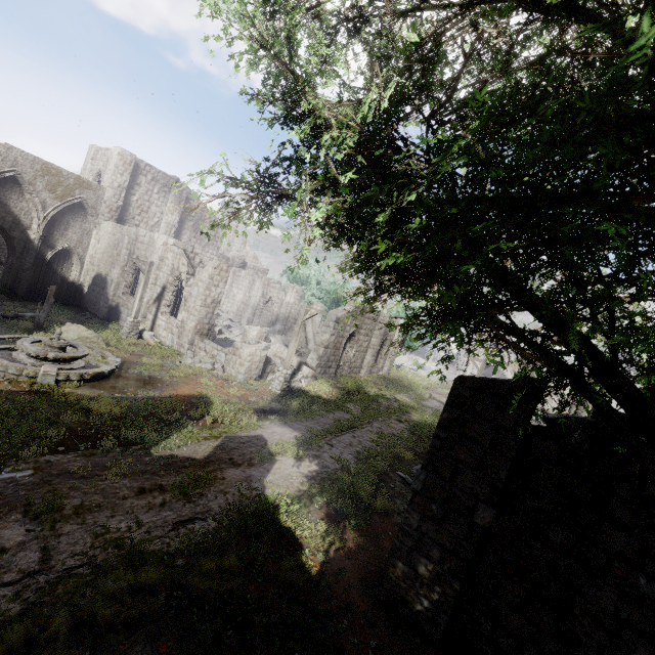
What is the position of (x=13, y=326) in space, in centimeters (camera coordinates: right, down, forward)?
(-1499, -2, 1565)

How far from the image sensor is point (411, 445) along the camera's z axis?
15.1m

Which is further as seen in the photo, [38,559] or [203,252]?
[203,252]

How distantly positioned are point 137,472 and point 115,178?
27.6m

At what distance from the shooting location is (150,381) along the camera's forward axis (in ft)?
43.3

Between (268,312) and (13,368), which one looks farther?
(268,312)

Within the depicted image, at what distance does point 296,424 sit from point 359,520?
17.5ft

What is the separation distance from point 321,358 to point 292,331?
11.4 metres

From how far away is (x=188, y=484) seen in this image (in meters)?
7.80

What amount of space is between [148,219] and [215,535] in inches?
1208

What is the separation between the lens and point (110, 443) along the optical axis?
834cm

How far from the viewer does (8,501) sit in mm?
5883

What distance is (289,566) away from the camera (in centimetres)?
634

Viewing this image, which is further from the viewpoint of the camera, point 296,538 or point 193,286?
point 193,286

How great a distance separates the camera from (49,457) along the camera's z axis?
732 cm

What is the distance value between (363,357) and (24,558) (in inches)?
971

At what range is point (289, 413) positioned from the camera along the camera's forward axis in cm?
1434

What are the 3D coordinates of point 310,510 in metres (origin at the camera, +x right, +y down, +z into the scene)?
(-0.43, 4.66, 8.36)

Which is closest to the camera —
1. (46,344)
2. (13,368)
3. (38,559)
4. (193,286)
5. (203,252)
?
(38,559)

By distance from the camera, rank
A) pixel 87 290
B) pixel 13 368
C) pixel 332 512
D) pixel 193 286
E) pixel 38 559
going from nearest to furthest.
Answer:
pixel 38 559, pixel 332 512, pixel 13 368, pixel 193 286, pixel 87 290

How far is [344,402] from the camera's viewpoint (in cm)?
1867

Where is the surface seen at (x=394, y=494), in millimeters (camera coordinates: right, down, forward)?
(2141, 5345, 10461)

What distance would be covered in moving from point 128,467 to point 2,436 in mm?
2902
